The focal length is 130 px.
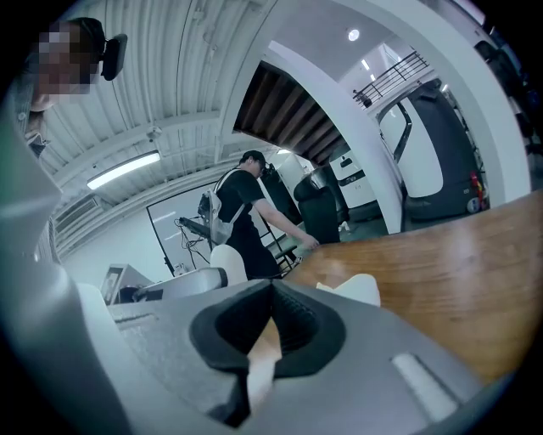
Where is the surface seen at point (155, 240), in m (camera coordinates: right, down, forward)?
(-2.479, 0.533, 2.123)

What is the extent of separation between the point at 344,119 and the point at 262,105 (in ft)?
5.076

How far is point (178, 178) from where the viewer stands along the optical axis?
7.516 ft

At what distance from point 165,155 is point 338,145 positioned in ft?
10.951

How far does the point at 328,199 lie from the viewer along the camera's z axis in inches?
32.17

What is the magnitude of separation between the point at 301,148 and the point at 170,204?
103.86 inches

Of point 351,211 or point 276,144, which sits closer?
point 351,211

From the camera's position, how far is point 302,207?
1.173m

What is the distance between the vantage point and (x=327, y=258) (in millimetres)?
485

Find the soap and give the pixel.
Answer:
[226, 261]

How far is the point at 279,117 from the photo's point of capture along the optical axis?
1.871 m

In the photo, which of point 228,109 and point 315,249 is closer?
point 315,249

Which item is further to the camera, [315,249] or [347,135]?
[347,135]

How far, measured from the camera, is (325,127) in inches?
78.65

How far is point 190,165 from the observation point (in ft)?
8.138

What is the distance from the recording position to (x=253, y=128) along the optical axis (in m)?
2.121

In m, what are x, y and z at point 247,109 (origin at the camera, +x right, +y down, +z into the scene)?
(-0.419, -1.745, 1.721)

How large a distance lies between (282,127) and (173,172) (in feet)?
8.132
